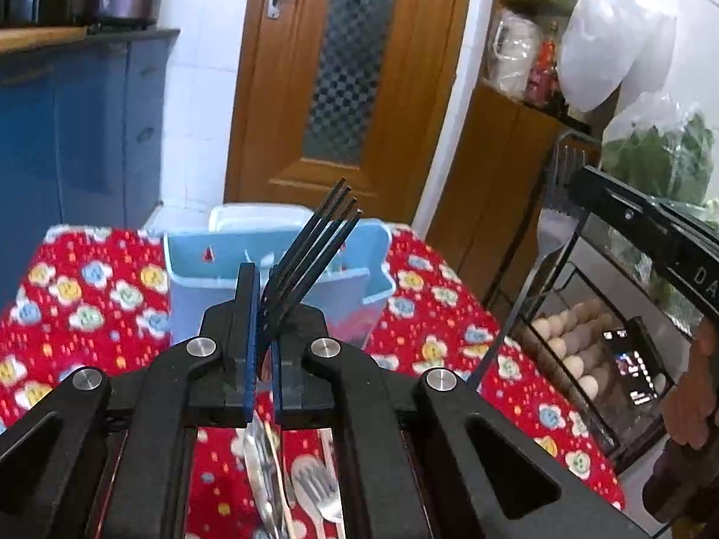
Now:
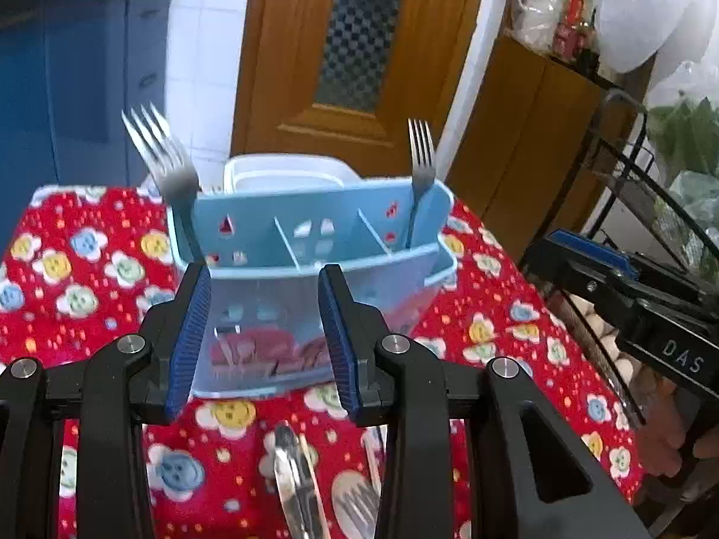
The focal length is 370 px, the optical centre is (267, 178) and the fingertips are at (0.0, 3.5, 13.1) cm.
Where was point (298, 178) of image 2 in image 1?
[274, 222]
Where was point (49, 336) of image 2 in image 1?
[63, 343]
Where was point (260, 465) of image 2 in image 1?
[232, 446]
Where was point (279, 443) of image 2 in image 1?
[248, 428]
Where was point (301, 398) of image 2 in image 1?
[267, 395]
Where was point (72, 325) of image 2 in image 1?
[82, 336]
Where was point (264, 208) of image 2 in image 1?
[239, 242]
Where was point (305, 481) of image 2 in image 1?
[268, 460]
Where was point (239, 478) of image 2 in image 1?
[215, 455]
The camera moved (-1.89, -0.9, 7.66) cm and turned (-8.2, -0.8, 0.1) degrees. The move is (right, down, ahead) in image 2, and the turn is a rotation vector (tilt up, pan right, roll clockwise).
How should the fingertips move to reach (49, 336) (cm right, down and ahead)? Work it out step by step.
Match in image 1: (63, 343)
Lens distortion: too large to triangulate
Depth by eye ~ 24.0 cm
Right of the camera ~ -17.5 cm
Down from the camera ~ 12.7 cm
From the fingertips = (right, down, depth) - fingertips = (-17.5, 12.7, 24.0) - (0.0, 3.5, 13.1) = (-17.5, 9.2, 10.9) cm
Between the fingers? no
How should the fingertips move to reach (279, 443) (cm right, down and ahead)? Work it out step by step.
Match in image 1: (248, 428)
Lens distortion: significant, but it mostly cancels in the depth
With the camera's turn undone = (248, 428) rotated by (8.2, 0.8, -0.1) degrees = (255, 357)
Parallax in y = 357 - 443 = -86 px
Pixels from centre = 357 - 178 = 179 px
Depth = (focal length * move down - pixels from centre * move ahead) / parallax = (370 * (-0.9) - 179 * 7.66) / (-86) = (-333 - 1371.14) / (-86) = -1704.14 / (-86) = 19.8 cm
Right of the camera ~ 0.8 cm
Down from the camera ~ 17.5 cm
From the fingertips = (right, down, depth) - fingertips = (0.8, 17.5, 19.8) - (0.0, 3.5, 13.1) = (0.8, 14.0, 6.7) cm
Between the fingers? no
